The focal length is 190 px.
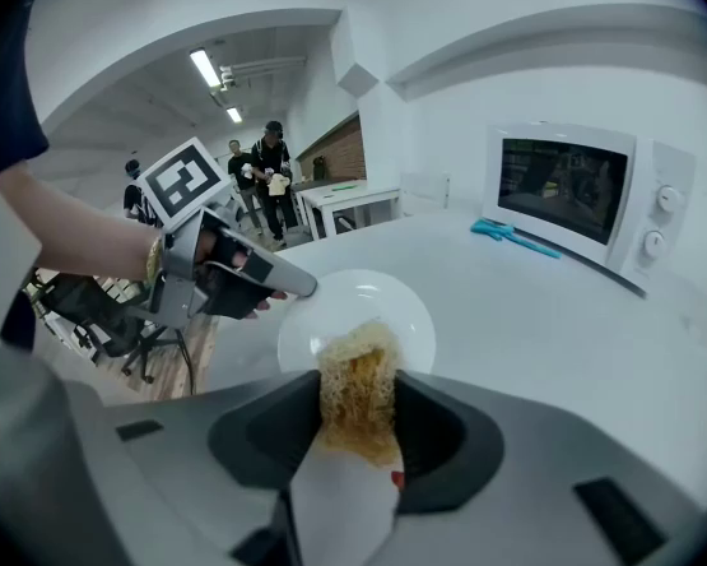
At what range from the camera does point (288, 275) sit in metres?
0.180

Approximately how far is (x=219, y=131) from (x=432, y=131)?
18.540 ft

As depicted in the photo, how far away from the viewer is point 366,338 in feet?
0.321

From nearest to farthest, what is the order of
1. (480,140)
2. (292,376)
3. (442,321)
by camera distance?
(292,376), (442,321), (480,140)

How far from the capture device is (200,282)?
0.161m

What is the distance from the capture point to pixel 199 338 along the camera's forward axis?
4.848 ft

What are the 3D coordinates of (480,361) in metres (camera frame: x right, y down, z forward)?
(0.126, 0.079, 0.164)

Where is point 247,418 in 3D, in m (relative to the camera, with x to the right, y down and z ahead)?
(-0.033, 0.043, 0.049)

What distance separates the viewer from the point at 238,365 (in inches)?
8.03

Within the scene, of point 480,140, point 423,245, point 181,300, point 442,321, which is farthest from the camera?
point 480,140

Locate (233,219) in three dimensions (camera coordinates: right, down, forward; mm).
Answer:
(-124, -65, 175)

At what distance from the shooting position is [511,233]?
0.353m

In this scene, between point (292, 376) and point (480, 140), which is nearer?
point (292, 376)

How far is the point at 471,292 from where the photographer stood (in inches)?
9.71

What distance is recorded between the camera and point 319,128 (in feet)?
7.672

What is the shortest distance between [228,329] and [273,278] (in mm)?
161

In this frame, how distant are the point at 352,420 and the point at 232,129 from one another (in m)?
6.354

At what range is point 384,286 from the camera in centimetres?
20.5

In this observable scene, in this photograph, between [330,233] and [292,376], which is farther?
[330,233]

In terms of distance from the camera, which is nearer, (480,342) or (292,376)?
(292,376)

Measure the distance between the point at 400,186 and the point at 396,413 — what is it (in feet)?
3.720

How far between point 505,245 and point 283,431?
467mm

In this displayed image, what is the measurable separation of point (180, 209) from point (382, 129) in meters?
1.479
